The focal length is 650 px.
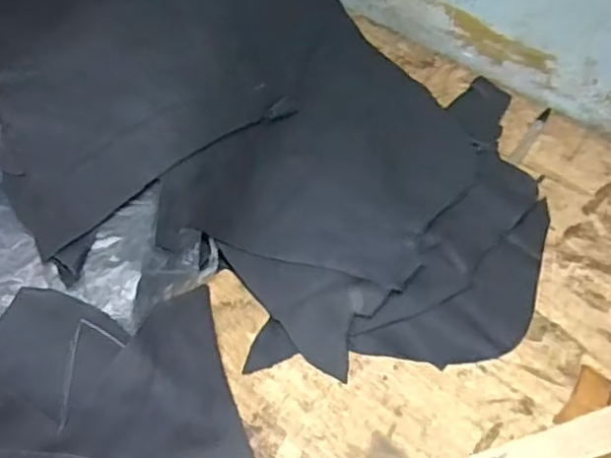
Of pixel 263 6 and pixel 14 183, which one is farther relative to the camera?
pixel 263 6

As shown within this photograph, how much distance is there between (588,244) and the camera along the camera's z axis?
50.2cm

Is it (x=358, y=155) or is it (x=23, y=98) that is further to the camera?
(x=358, y=155)

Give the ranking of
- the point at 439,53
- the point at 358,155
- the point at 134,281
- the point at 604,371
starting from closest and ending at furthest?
the point at 134,281, the point at 604,371, the point at 358,155, the point at 439,53

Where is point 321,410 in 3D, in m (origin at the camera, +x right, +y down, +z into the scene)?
(0.009, 0.112, 0.416)

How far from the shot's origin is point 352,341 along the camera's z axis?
440 millimetres

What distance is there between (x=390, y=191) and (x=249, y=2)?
7.71 inches

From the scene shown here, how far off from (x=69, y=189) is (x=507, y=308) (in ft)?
0.99

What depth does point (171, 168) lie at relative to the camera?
0.44m

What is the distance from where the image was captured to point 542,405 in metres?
0.43

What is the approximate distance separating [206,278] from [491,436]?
0.20m

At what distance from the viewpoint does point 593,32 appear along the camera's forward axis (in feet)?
1.78

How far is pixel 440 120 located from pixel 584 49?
0.13 meters

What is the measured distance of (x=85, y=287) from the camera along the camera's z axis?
0.39 metres

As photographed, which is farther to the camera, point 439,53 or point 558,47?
point 439,53

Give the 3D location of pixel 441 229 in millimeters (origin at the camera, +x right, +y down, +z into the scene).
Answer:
(96, 0, 484)

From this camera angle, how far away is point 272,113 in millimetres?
507

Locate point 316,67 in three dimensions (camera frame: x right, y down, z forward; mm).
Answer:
(9, -141, 565)

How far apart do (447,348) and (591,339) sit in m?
0.10

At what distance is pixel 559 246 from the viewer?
1.636 feet

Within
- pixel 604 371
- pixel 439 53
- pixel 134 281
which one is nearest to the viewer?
pixel 134 281

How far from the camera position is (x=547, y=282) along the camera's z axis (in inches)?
18.93

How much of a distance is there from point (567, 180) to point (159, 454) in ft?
1.21
